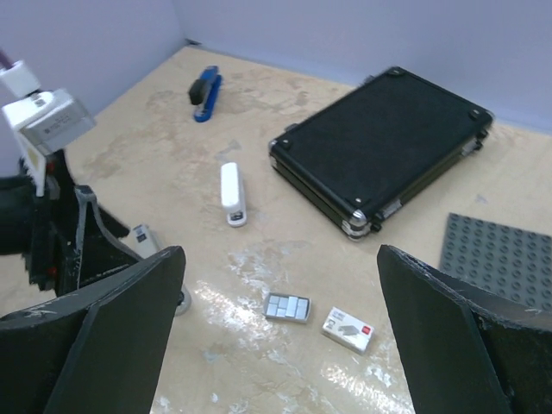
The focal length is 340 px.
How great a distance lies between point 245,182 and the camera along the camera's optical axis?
0.572 metres

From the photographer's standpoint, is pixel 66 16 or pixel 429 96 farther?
pixel 66 16

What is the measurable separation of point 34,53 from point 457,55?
30.26 inches

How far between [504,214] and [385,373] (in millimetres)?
284

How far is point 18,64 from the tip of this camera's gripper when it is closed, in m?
0.225

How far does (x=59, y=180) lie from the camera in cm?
28.5

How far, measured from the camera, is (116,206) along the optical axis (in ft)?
1.894

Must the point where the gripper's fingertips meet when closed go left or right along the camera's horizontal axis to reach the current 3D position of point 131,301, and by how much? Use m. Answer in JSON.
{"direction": "left", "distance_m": 0.043}

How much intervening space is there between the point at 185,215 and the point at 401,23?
491mm

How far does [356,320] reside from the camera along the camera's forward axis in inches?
15.79

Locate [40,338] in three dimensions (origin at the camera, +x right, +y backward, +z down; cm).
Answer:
(-4.5, -6.2, 2.3)

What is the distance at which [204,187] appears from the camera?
0.577 m

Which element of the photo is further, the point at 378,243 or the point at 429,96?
the point at 429,96

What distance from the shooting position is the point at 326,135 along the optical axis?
52.6cm

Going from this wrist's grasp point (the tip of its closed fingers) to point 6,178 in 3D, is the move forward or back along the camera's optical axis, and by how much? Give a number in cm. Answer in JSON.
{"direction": "forward", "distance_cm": 10.6}

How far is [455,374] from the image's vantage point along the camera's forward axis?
0.271ft

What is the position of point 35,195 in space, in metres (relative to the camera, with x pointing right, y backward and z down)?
(-0.180, -0.245, -0.012)

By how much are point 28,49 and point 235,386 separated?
0.695 metres

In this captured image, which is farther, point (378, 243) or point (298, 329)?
point (378, 243)

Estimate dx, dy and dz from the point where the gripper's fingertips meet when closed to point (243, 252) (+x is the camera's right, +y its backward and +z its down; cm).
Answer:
(-5.6, -34.5, 4.0)

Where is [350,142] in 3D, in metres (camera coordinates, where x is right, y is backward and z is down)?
(0.102, -0.511, -0.105)

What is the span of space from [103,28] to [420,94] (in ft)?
2.188

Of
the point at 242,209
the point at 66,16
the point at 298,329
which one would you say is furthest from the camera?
the point at 66,16

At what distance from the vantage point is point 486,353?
0.230 ft

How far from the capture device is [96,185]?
61.3 centimetres

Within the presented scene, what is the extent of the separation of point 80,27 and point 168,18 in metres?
0.236

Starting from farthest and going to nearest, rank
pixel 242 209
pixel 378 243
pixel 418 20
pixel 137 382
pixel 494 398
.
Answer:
pixel 418 20 > pixel 242 209 > pixel 378 243 > pixel 137 382 > pixel 494 398
